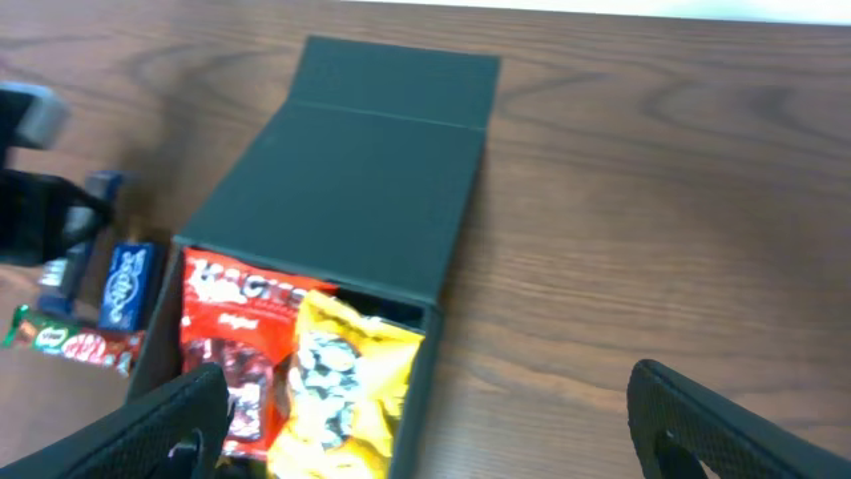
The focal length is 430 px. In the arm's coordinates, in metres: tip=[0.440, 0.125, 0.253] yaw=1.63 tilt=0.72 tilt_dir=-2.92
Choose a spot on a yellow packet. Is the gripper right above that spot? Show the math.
Yellow packet: pixel (355, 351)
Where the gripper would land: (470, 370)
Error right in the picture ≈ -0.070 m
Error up in the picture ≈ 0.013 m
Picture right, in the arm's axes = (cos(yaw), sin(yaw)) = (cos(1.63), sin(1.63)) = (-0.059, 0.998)
Picture up, in the arm's axes = (-sin(yaw), cos(yaw)) = (-0.998, -0.059)
Move = error right × picture right + error up × picture up = -0.070 × (-0.059, 0.998) + 0.013 × (-0.998, -0.059) = (-0.009, -0.071) m
Target = tip + move = (0.440, 0.125) + (-0.009, -0.071) = (0.431, 0.054) m
Distance to move = √((-0.009)² + (-0.071)²) = 0.072 m
Lined up (within 0.02 m)? 0.072 ≥ 0.02, so no
